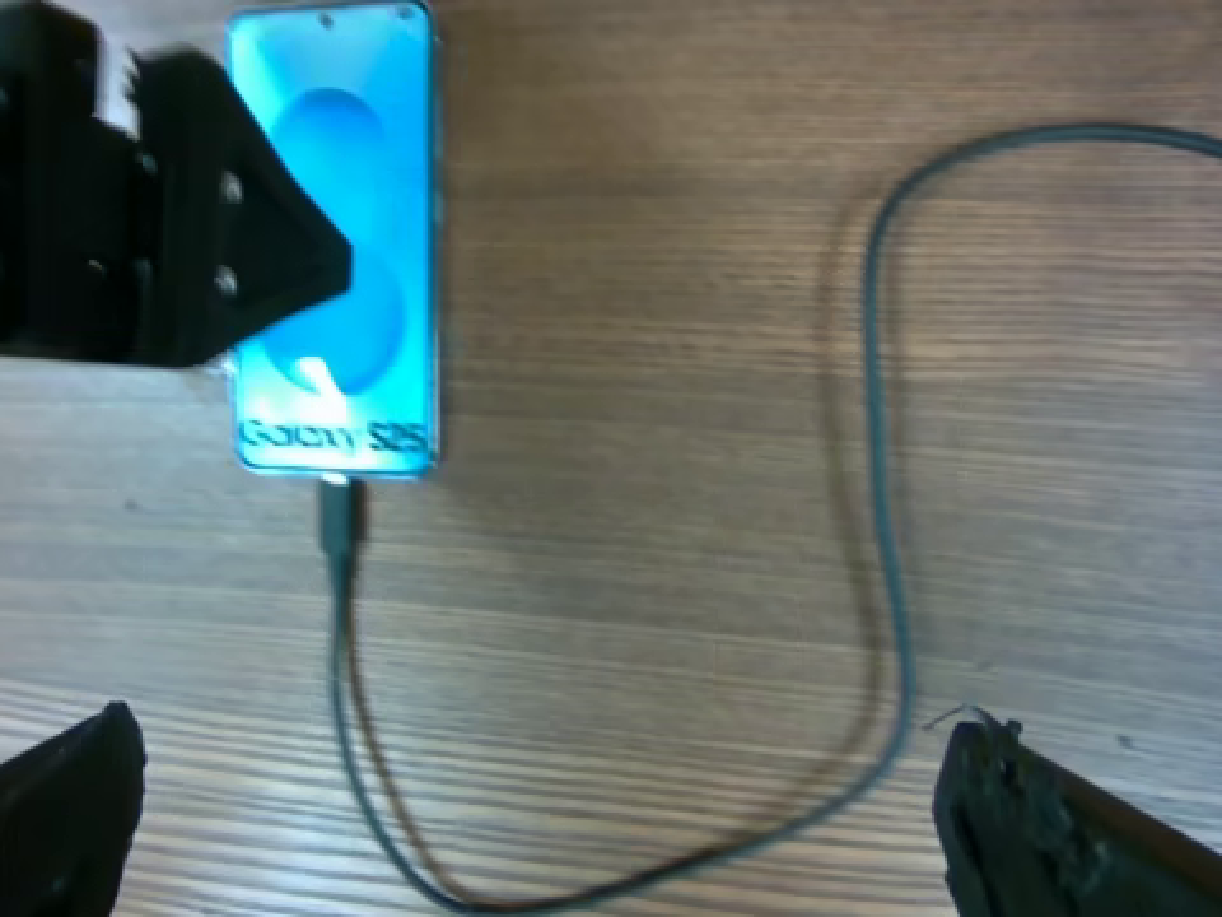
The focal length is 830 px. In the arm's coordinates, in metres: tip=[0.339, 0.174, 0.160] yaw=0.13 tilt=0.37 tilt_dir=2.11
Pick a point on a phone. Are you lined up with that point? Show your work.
Phone: pixel (332, 64)
Going straight down, the gripper lands at: (625, 520)
Error right in the picture ≈ -0.092 m
Error up in the picture ≈ 0.141 m
Picture right, in the arm's axes = (cos(yaw), sin(yaw)) = (cos(0.13), sin(0.13)) = (0.992, 0.130)
Picture up, in the arm's axes = (-sin(yaw), cos(yaw)) = (-0.130, 0.992)
Move = error right × picture right + error up × picture up = -0.092 × (0.992, 0.130) + 0.141 × (-0.130, 0.992) = (-0.110, 0.128) m
Target = tip + move = (0.339, 0.174) + (-0.110, 0.128) = (0.229, 0.302) m
Distance to move = √((-0.110)² + 0.128²) = 0.169 m
Lined up (within 0.02 m)? 0.169 ≥ 0.02, so no
